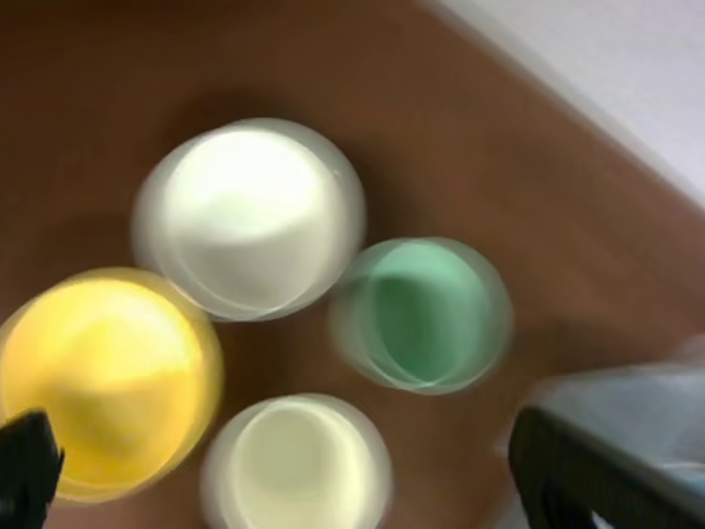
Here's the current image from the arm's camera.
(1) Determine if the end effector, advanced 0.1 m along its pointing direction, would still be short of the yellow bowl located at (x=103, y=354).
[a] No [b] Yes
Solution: b
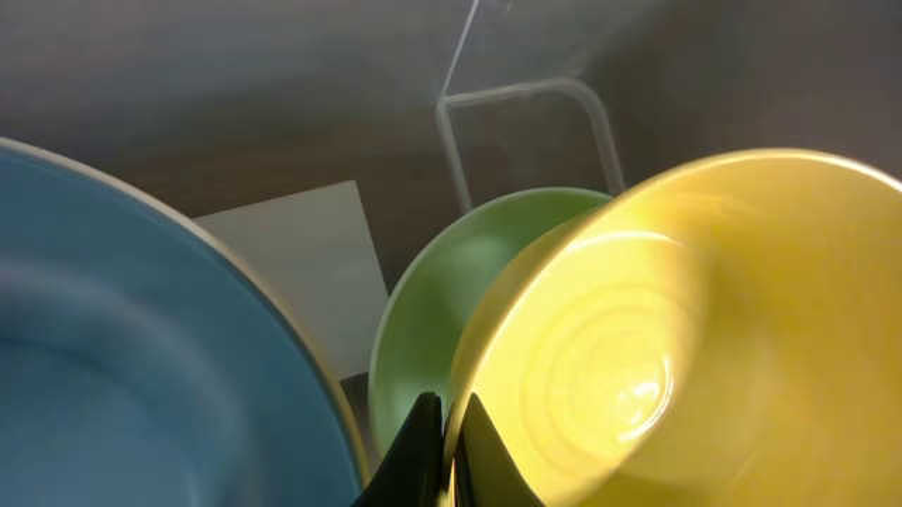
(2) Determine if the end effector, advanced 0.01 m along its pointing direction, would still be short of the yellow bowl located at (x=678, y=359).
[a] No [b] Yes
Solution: b
